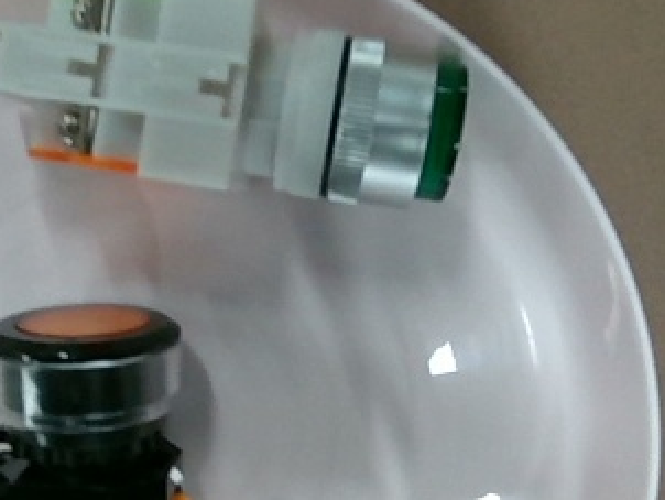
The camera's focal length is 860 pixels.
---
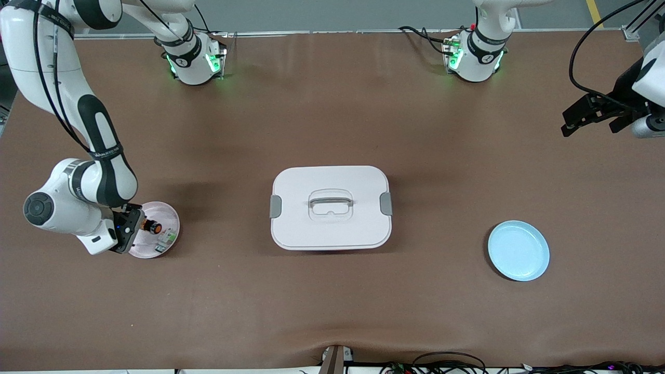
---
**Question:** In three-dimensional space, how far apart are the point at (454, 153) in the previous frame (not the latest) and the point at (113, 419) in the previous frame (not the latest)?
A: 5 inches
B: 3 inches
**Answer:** B

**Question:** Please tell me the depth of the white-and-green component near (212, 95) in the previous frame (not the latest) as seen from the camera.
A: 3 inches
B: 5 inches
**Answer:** B

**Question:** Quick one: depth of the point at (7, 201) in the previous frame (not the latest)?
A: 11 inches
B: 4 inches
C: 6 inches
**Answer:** C

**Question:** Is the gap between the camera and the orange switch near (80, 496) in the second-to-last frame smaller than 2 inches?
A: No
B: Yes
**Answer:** A

